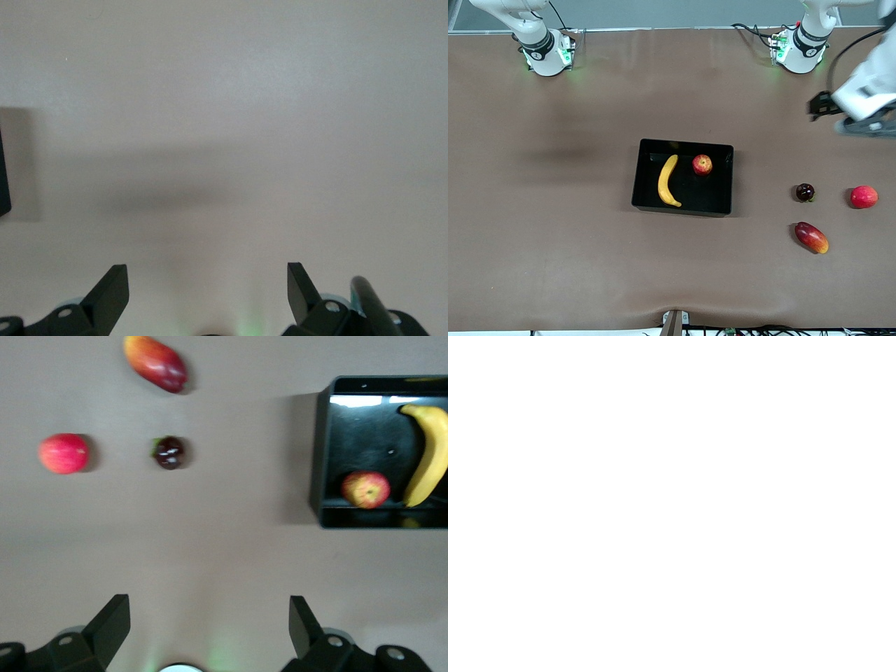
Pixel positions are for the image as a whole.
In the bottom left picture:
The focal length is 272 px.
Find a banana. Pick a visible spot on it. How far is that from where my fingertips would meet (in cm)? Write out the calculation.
Where the fingertips would meet: pixel (209, 609), depth ≈ 16.4 cm
Banana: pixel (427, 455), depth ≈ 49.5 cm
Ahead = object depth − fingertip depth = 49.5 − 16.4 = 33.1 cm
Right of the fingertips ≈ 38.0 cm
Down from the fingertips ≈ -15.7 cm
Straight-line distance = √(ahead² + right² + down²) = √(33.1² + 38.0² + (-15.7)²) = 52.8 cm
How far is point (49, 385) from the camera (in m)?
0.505
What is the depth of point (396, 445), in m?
0.514
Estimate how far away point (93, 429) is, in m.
0.525
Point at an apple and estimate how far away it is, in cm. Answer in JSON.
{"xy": [365, 488], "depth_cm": 47.3}
